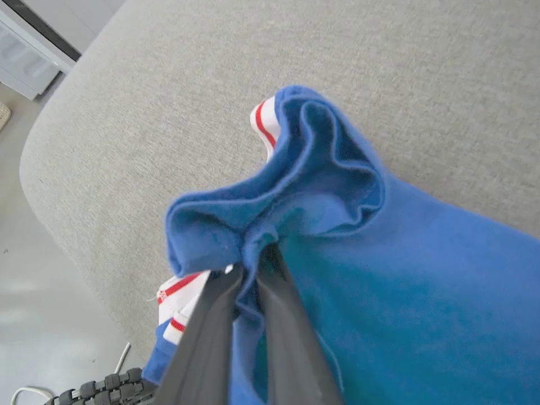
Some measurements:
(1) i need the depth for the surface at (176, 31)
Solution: Approx. 0.298 m.
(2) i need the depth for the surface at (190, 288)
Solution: Approx. 0.158 m.
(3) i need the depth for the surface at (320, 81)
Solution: Approx. 0.185 m.
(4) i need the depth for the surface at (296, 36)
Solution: Approx. 0.209 m.
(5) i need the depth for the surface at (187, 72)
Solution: Approx. 0.252 m.
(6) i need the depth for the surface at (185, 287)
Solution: Approx. 0.159 m.
